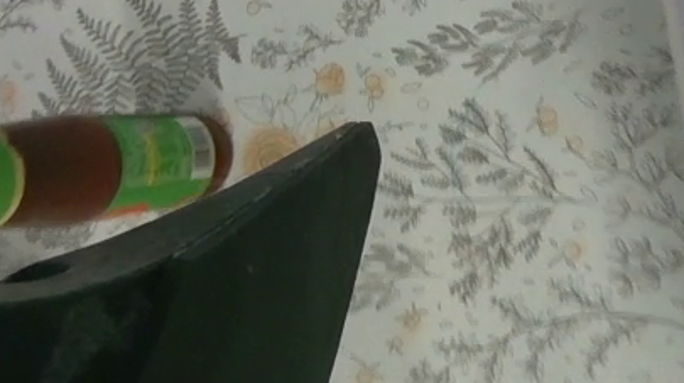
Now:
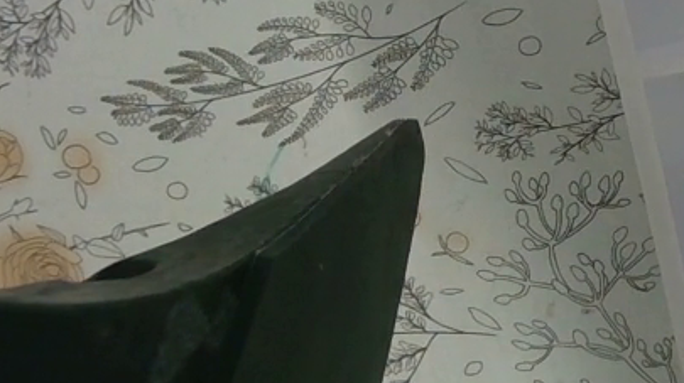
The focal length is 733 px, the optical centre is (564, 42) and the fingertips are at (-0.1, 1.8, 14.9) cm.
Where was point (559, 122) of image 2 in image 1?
[640, 73]
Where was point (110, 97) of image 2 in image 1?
[396, 48]
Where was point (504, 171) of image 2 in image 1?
[606, 101]
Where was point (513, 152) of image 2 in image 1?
[612, 90]
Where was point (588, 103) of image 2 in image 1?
[656, 63]
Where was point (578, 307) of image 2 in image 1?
[644, 188]
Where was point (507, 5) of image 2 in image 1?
[615, 7]
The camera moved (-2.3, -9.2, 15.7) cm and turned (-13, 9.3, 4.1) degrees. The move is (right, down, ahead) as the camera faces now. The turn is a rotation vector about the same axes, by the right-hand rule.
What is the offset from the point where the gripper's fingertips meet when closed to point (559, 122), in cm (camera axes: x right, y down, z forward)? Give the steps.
In image 1: (640, 73)
Lens distortion: small
Without the rotation = (640, 73) rotated by (13, -9.3, -4.1) degrees = (517, -96)
Shift in y = -96 - 122 = -218 px
Pixels from centre = -96 - 42 = -138 px
Depth = (focal length * move down - pixels from centre * move ahead) / shift = (733 * (-9.2) - (-138) * 15.7) / (-218) = (-6743.6 - (-2166.6)) / (-218) = -4577 / (-218) = 21.0 cm
Right of the camera = (x - centre x) * depth / focal length = (559 - 564) * 21.0 / 733 = -0.1 cm
Down from the camera = (y - centre y) * depth / focal length = (122 - 42) * 21.0 / 733 = 2.3 cm
From the fingertips = (right, down, depth) - fingertips = (-0.1, 2.3, 21.0) - (-0.1, 1.8, 14.9) = (0.0, 0.5, 6.1) cm
Between the fingers? no
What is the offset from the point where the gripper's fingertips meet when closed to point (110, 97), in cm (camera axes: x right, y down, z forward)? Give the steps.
In image 1: (396, 48)
Lens distortion: small
Without the rotation = (396, 48) rotated by (13, -9.3, -4.1) degrees = (253, -108)
Shift in y = -108 - 97 = -205 px
Pixels from centre = -108 - 42 = -150 px
Depth = (focal length * move down - pixels from centre * move ahead) / shift = (733 * (-9.2) - (-150) * 15.7) / (-205) = (-6743.6 - (-2355)) / (-205) = -4388.6 / (-205) = 21.4 cm
Right of the camera = (x - centre x) * depth / focal length = (110 - 564) * 21.4 / 733 = -13.3 cm
Down from the camera = (y - centre y) * depth / focal length = (97 - 42) * 21.4 / 733 = 1.6 cm
From the fingertips = (right, down, depth) - fingertips = (-13.3, 1.6, 21.4) - (-0.1, 1.8, 14.9) = (-13.2, -0.2, 6.5) cm
Between the fingers? no
